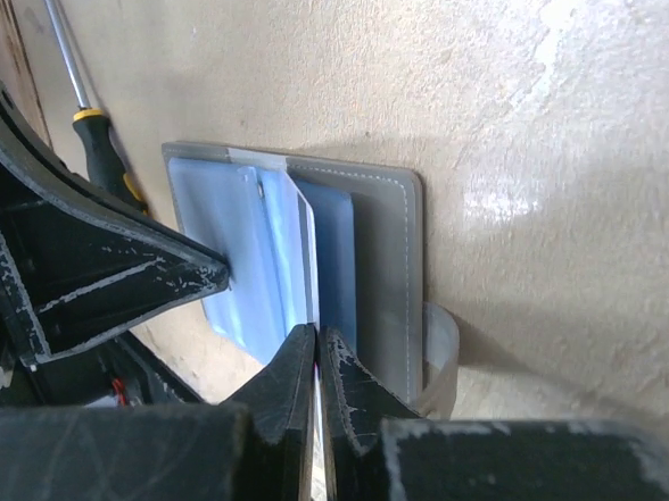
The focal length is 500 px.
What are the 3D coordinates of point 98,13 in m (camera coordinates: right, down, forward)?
(-0.129, -0.130, 0.265)

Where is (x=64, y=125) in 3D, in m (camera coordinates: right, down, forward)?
(-0.212, -0.098, 0.382)

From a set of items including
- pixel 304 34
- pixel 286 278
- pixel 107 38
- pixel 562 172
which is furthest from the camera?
pixel 107 38

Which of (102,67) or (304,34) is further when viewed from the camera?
(102,67)

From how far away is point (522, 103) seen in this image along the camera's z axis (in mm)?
112

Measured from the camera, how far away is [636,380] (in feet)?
0.37

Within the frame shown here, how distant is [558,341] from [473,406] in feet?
0.14

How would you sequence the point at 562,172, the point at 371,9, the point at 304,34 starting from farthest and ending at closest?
the point at 304,34 > the point at 371,9 > the point at 562,172

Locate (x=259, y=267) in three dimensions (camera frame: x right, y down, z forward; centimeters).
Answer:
(-3.1, 0.7, 20.7)

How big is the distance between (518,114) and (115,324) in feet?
0.56

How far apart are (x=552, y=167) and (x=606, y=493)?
94 mm

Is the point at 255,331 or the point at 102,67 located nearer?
the point at 255,331

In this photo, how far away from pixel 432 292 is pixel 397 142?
46 millimetres

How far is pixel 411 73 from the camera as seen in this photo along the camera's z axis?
13.1 cm

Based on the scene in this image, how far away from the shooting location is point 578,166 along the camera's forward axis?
0.11m

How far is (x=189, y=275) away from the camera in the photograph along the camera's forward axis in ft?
0.71

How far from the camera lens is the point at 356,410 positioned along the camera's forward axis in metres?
0.08

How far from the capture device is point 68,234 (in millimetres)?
185

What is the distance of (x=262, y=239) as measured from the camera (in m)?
0.20

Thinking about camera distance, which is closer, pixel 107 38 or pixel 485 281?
pixel 485 281

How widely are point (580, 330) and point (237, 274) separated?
0.482ft

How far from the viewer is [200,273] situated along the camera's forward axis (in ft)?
0.72

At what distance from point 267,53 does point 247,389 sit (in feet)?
0.41
